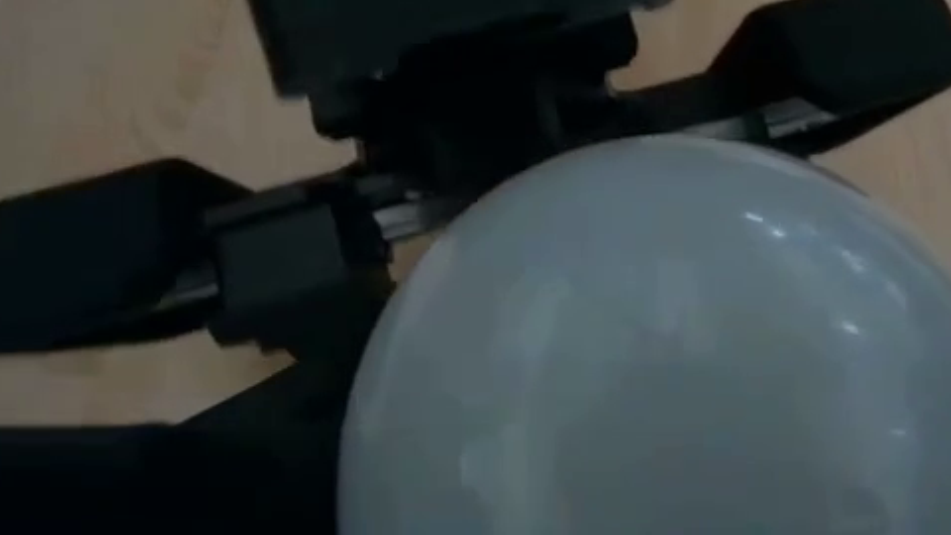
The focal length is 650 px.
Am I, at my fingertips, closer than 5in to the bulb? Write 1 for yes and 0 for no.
1
